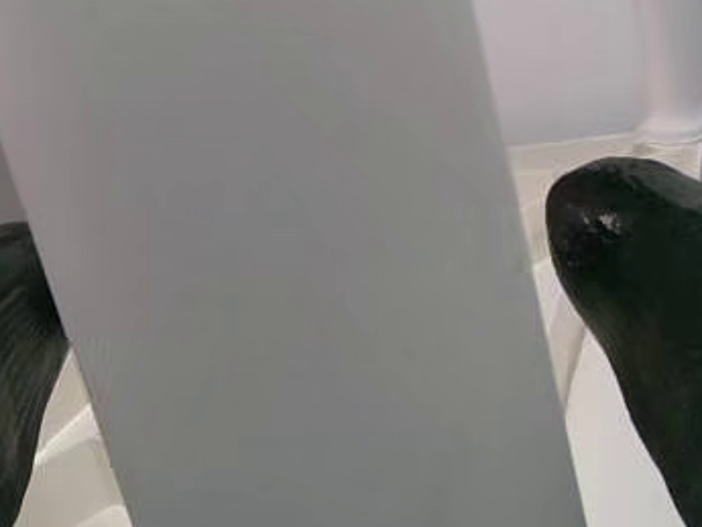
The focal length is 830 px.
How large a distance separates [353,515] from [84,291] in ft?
0.098

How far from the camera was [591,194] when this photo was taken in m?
0.094

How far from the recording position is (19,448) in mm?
74

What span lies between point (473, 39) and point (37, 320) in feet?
0.156

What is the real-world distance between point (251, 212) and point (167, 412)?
0.019 metres

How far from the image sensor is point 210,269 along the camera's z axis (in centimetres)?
6.4

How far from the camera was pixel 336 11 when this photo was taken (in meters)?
0.062

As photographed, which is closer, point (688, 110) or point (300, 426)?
point (300, 426)

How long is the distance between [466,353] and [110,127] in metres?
0.034

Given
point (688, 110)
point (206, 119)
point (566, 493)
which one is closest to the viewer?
point (206, 119)

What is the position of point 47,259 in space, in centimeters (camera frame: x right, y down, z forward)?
(-2.5, 0.0, 6.7)

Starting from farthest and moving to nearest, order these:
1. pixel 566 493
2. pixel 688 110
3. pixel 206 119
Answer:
1. pixel 688 110
2. pixel 566 493
3. pixel 206 119

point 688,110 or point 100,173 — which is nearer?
point 100,173

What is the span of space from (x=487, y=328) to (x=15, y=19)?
0.147 feet

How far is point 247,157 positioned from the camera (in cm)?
6.3

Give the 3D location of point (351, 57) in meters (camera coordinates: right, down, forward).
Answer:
(0.000, -0.016, 0.063)

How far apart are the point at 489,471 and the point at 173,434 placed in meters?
0.027

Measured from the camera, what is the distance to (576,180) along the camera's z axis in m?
0.099

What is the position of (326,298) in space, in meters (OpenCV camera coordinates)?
(-0.002, 0.003, 0.067)

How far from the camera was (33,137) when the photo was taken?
61mm

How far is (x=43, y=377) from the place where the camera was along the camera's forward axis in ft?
0.257

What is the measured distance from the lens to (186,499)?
0.074 m

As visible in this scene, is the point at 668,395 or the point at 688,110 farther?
the point at 688,110
